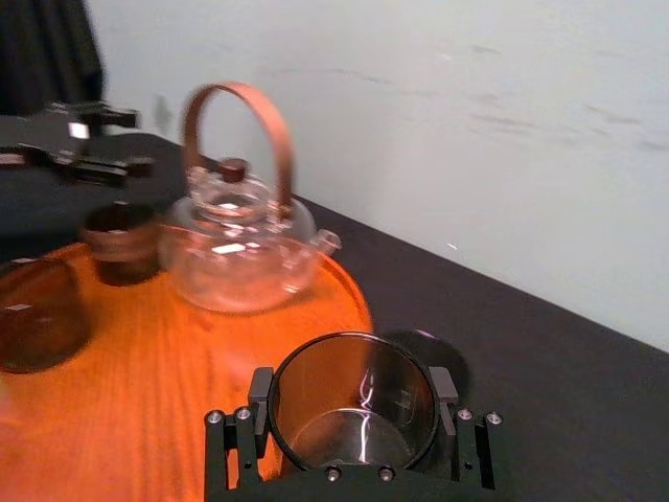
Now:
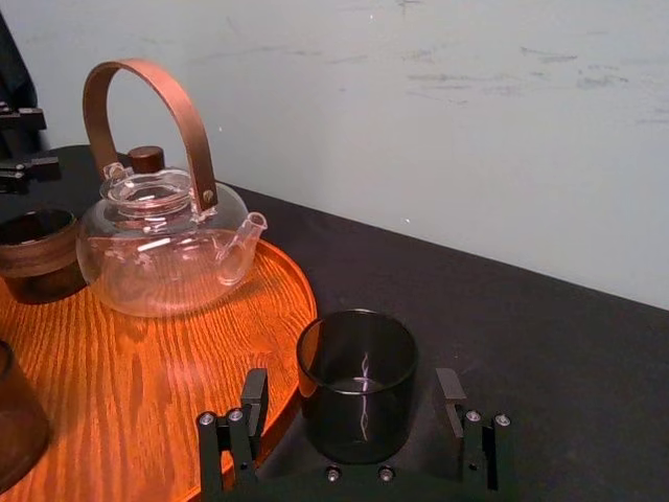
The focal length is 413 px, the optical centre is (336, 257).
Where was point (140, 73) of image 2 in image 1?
[243, 97]
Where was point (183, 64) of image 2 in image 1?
[256, 73]
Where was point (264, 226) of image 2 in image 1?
[338, 245]
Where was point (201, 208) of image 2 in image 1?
[277, 221]
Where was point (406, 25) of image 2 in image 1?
[478, 69]
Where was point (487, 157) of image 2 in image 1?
[540, 200]
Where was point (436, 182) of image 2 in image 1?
[487, 216]
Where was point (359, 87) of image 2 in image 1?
[424, 119]
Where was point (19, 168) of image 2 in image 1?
[122, 166]
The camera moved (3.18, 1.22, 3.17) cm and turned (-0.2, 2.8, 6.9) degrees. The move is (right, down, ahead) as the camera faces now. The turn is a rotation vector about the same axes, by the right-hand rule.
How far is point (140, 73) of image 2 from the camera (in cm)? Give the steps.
Match in image 1: (243, 97)
Lens distortion: small
Corrected for the turn = (243, 97) rotated by (0.2, -2.8, -6.9) degrees = (202, 107)
Parallax in x = 202 − 140 = 62 px
Pixels from centre = 202 − 336 = -134 px
Depth = (focal length × move right − pixels from centre × move ahead) / parallax = (413 × 3.18 − (-134) × 3.17) / 62 = (1313.34 − (-424.78)) / 62 = 1738.12 / 62 = 28.0 cm
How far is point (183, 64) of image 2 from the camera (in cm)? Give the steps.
Match in image 1: (256, 73)
Lens distortion: small
Corrected for the turn = (256, 73) rotated by (0.2, -2.8, -6.9) degrees = (213, 81)
Parallax in x = 213 − 183 = 30 px
Pixels from centre = 213 − 336 = -123 px
Depth = (focal length × move right − pixels from centre × move ahead) / parallax = (413 × 3.18 − (-123) × 3.17) / 30 = (1313.34 − (-389.91)) / 30 = 1703.25 / 30 = 56.8 cm
